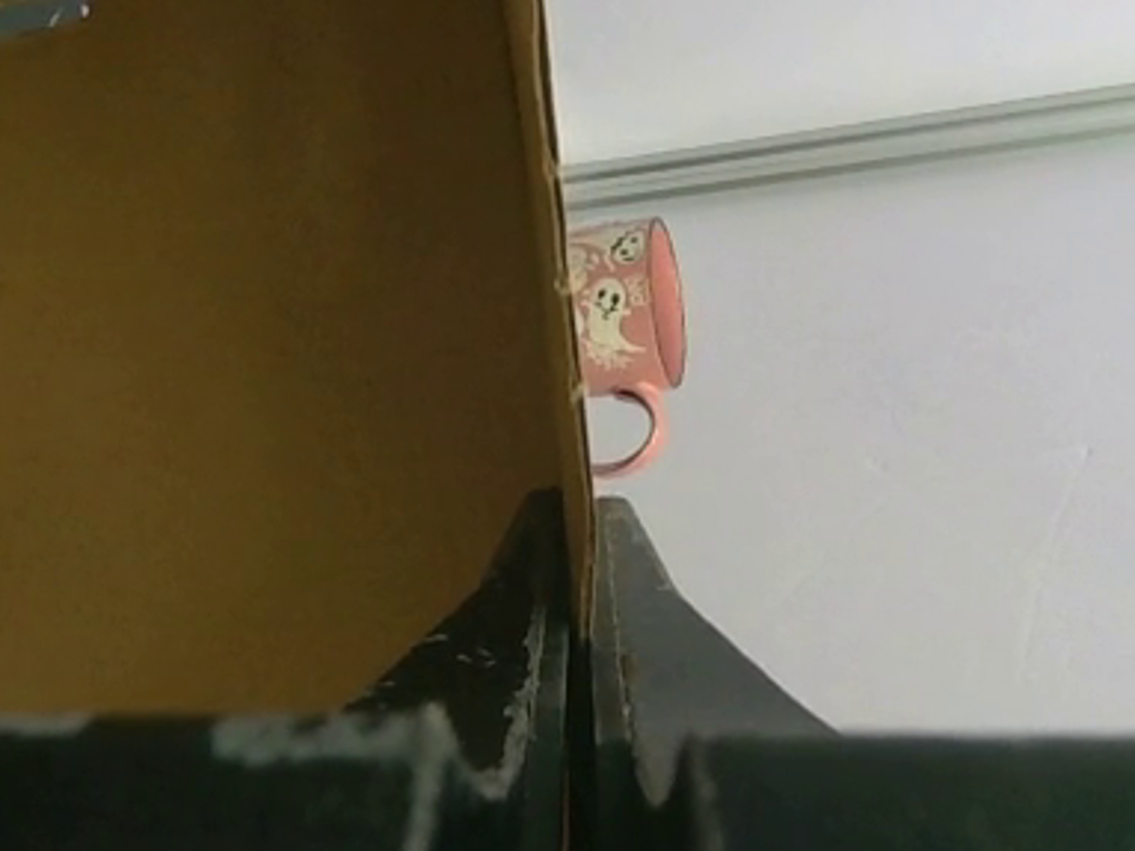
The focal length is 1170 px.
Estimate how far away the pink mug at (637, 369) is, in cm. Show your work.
Physical size ≈ 11.7 cm
Opposite edges: (616, 222), (650, 460)
Size in pixels = sqrt((650 - 616)^2 + (460 - 222)^2) = 240 px
Distance = focal length * physical size / size in pixels = 1170 * 11.7 / 240 = 57.0 cm
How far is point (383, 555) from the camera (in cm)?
15.4
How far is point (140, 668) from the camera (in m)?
0.16
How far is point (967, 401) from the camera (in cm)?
70.4
